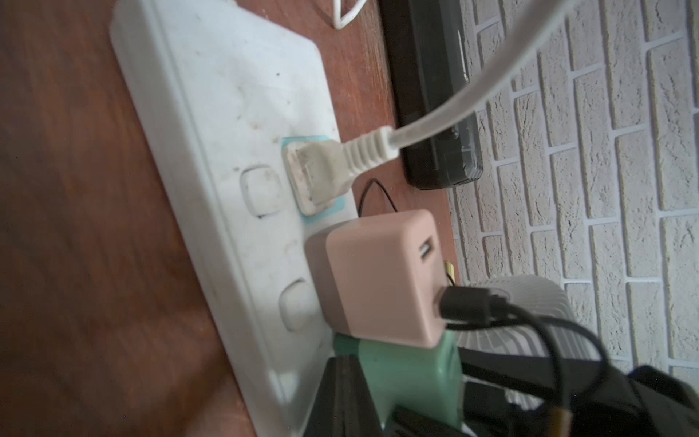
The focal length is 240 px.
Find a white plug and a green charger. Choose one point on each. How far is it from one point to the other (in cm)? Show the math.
White plug: at (324, 164), depth ~ 9.5 cm
Green charger: at (413, 377), depth ~ 8.9 cm
Offset in the image plane ~ 8.0 cm
Depth offset = 9.5 - 8.9 = 0.6 cm
Distance = sqrt(offset in the image plane**2 + depth offset**2) = sqrt(8.0**2 + 0.6**2) = 8.0 cm
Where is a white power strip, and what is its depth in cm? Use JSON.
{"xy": [226, 82], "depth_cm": 7.7}
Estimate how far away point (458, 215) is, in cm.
61.9
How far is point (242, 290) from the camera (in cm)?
7.8
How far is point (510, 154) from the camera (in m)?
0.537
